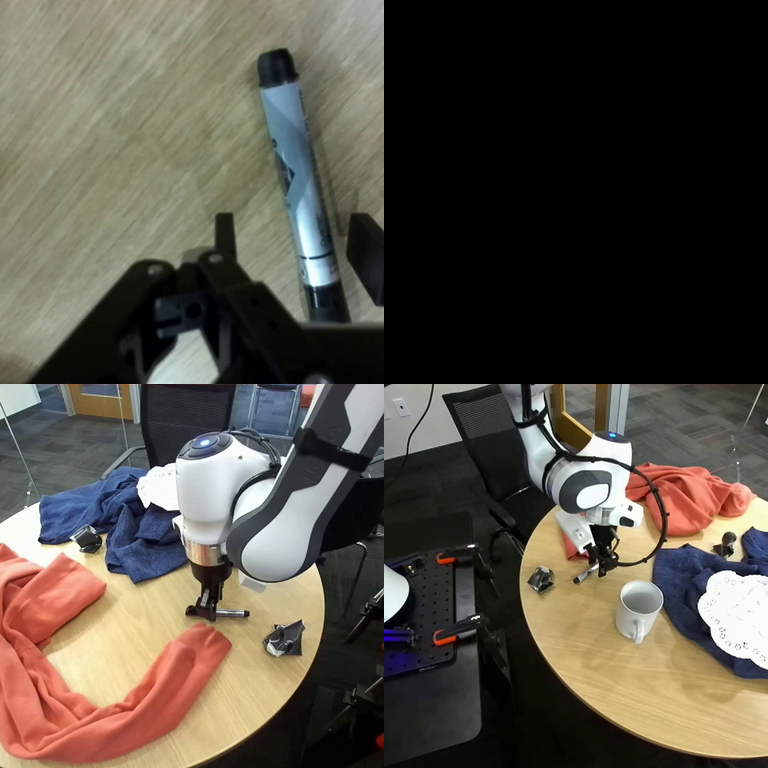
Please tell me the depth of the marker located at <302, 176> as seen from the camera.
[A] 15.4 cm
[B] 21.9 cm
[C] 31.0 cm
A
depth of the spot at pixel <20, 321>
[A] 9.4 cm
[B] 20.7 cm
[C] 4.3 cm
B
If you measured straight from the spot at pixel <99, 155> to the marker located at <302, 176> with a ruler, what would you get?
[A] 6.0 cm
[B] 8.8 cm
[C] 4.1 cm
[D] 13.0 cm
B
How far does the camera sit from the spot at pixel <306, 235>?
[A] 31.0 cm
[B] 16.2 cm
B
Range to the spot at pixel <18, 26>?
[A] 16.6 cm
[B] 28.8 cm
A
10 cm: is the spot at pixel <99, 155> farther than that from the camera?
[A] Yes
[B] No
A
